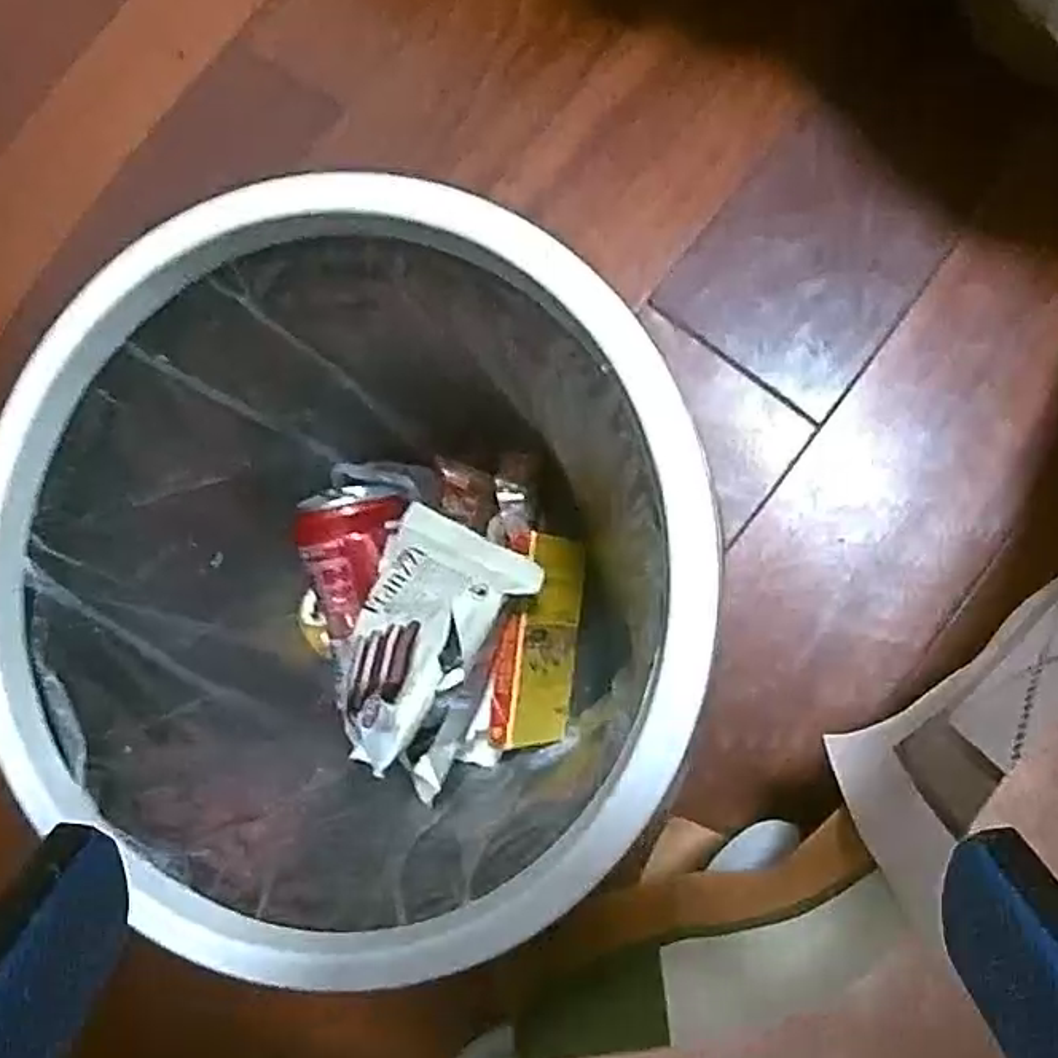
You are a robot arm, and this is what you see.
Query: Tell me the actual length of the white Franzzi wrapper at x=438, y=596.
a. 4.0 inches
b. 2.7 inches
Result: a
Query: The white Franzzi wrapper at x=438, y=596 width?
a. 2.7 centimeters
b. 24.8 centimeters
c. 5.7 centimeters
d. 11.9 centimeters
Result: c
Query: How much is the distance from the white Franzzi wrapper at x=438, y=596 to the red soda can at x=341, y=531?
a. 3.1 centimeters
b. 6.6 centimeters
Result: b
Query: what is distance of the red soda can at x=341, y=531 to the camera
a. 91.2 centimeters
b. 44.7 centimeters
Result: b
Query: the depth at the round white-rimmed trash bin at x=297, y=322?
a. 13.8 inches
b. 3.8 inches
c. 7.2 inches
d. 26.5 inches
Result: a
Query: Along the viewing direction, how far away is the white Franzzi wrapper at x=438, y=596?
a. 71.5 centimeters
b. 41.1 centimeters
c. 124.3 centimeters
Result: b
